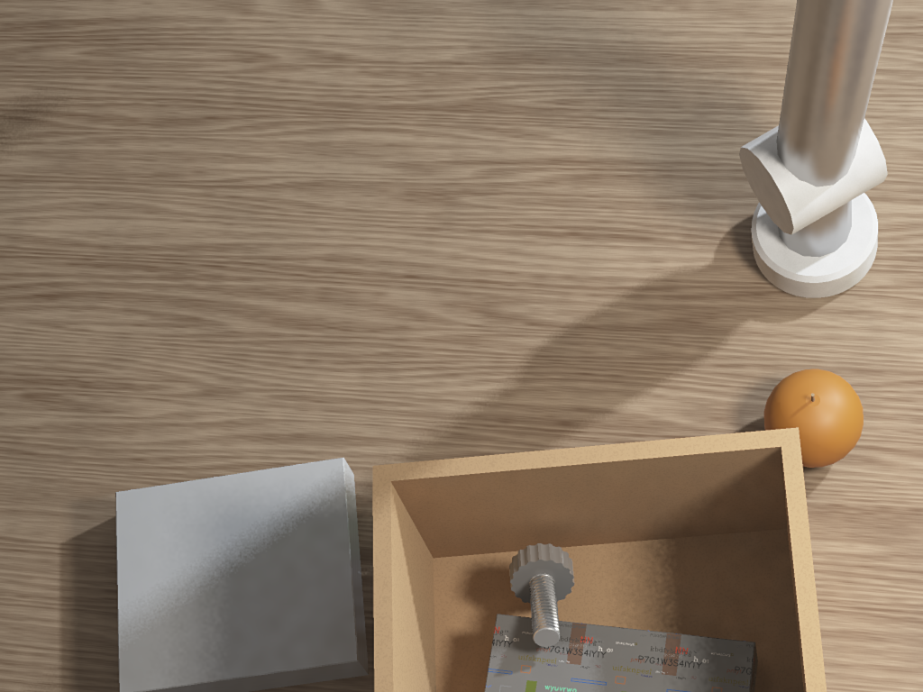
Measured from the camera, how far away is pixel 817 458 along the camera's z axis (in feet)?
4.990

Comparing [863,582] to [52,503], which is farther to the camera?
[52,503]

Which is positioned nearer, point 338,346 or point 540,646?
point 540,646

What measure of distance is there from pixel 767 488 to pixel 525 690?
0.749 ft

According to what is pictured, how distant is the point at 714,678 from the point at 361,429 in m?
0.365

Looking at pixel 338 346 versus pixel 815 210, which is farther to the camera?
pixel 338 346

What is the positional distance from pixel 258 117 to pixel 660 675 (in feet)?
2.082

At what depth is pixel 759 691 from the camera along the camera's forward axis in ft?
4.903

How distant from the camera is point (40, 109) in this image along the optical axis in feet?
6.006

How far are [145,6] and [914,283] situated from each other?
0.743 m

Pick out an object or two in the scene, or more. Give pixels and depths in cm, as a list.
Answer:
- box (241, 581): 156.2 cm

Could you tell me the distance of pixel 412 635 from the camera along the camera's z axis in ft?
4.787

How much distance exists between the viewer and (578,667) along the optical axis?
4.836 feet

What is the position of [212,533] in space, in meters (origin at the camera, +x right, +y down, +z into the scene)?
(-0.195, 0.147, 1.583)

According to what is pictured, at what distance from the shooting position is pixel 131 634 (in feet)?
5.114

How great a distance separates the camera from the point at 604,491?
146.2 cm

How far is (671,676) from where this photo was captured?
4.789 ft

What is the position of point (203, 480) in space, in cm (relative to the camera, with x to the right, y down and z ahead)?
(-20.4, 10.7, 160.4)
